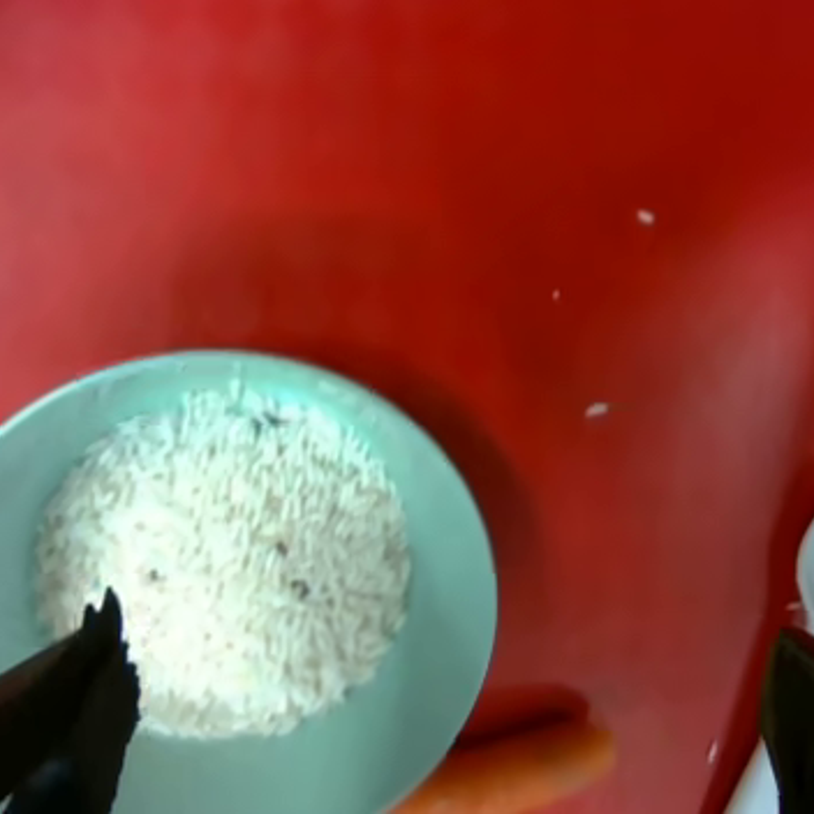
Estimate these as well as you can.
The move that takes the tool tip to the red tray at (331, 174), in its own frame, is 0.028m to the left, 0.040m up and 0.123m forward.
